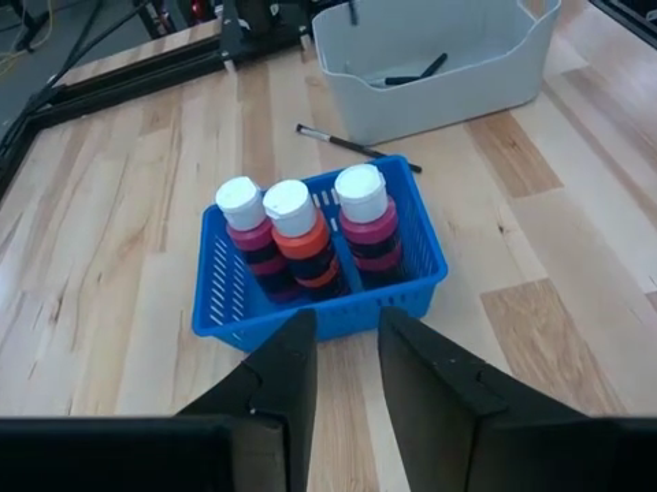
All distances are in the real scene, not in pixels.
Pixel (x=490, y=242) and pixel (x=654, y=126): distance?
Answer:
16.9 cm
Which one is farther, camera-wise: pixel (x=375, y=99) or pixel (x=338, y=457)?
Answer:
Pixel (x=375, y=99)
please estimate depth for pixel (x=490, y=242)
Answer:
32.2 cm
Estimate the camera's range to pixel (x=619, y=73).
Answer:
40.3 cm
